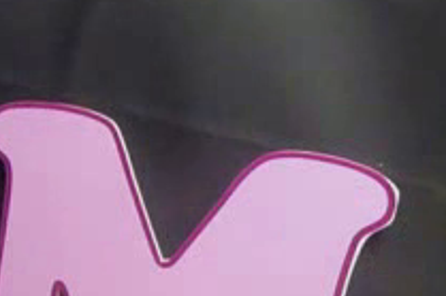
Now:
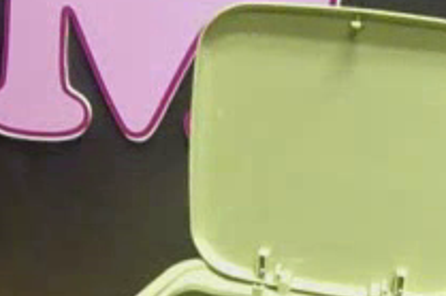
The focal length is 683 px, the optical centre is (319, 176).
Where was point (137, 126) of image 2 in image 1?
out of view
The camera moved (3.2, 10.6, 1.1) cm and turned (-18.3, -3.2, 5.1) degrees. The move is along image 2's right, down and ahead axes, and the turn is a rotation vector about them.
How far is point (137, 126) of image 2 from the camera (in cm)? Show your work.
Same point in image 1: out of view, so can't triangulate
Estimated depth ≈ 59.1 cm
